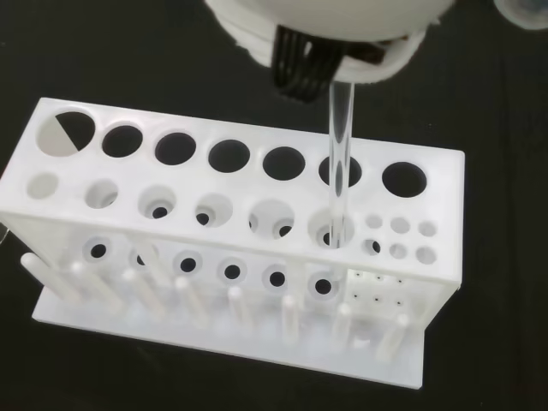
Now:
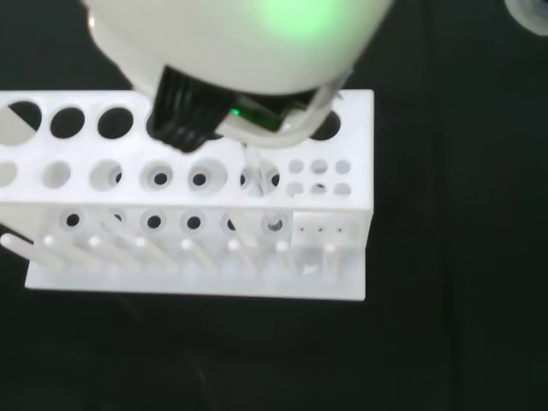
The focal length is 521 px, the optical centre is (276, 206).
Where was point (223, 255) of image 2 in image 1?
[263, 313]
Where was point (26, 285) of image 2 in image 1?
[34, 316]
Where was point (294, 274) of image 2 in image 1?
[344, 346]
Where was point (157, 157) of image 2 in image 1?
[217, 192]
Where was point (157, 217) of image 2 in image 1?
[193, 261]
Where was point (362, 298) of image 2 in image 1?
[418, 386]
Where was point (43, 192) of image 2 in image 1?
[82, 210]
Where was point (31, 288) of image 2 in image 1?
[38, 320]
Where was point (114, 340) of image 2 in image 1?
[123, 395]
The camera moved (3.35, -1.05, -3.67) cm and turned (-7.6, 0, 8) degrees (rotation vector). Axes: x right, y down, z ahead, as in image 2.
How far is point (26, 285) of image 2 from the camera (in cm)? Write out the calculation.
Same point in image 1: (34, 316)
Lens distortion: small
With the camera's turn undone = (34, 316) rotated by (7.6, 0, -8) degrees = (52, 277)
Shift in x = 52 - 26 = 26 px
Pixels from centre = 52 - 276 = -224 px
Depth = (focal length * move right - pixels from centre * move ahead) / shift = (521 * 3.35 - (-224) * (-3.67)) / 26 = (1745.35 - 822.08) / 26 = 923.27 / 26 = 35.5 cm
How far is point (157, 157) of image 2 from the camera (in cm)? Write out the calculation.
Same point in image 1: (217, 192)
Lens distortion: small
With the camera's turn undone = (217, 192) rotated by (7.6, 0, -8) degrees = (210, 131)
Shift in x = 210 - 157 = 53 px
Pixels from centre = 210 - 276 = -66 px
Depth = (focal length * move right - pixels from centre * move ahead) / shift = (521 * 3.35 - (-66) * (-3.67)) / 53 = (1745.35 - 242.22) / 53 = 1503.13 / 53 = 28.4 cm
